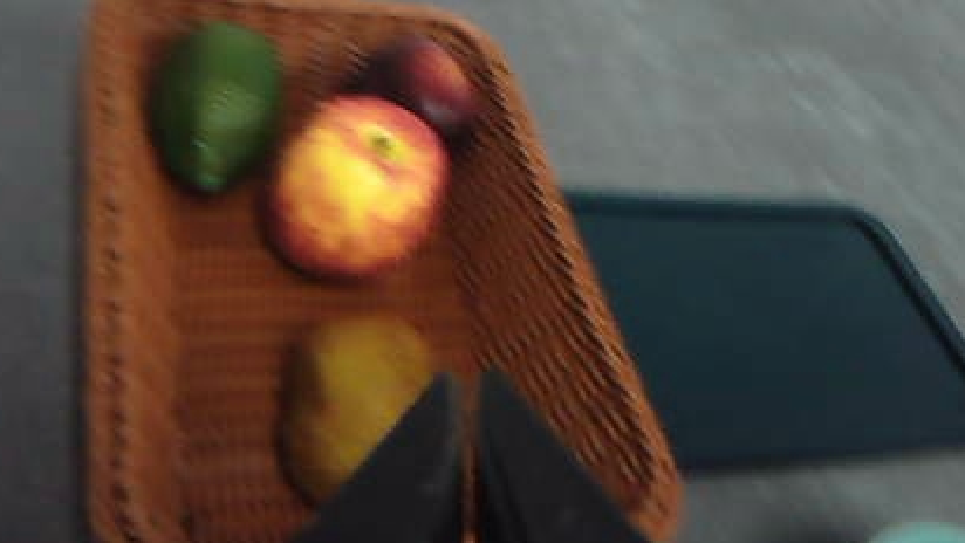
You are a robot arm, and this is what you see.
What is the longest dimension of the green fruit at x=214, y=101? (Unit: centimeters)
Answer: About 7.5 centimeters.
Looking at the green fruit at x=214, y=101, how wide is it? (Unit: centimeters)
Answer: Roughly 5.1 centimeters.
how wide the red-yellow apple at x=361, y=176 is? (Unit: centimeters)
Answer: Around 6.5 centimeters, I'd say.
the depth at the green fruit at x=214, y=101? (Unit: centimeters)
Answer: The green fruit at x=214, y=101 sits about 43.5 centimeters away.
